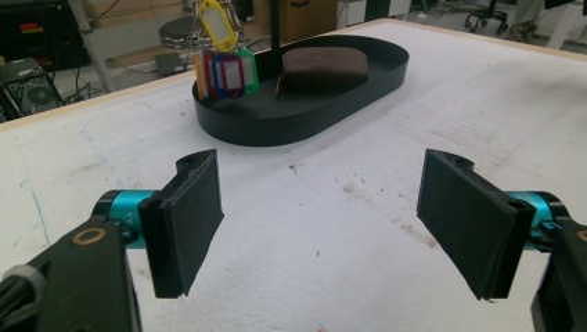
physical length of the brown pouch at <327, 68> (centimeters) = 10.0
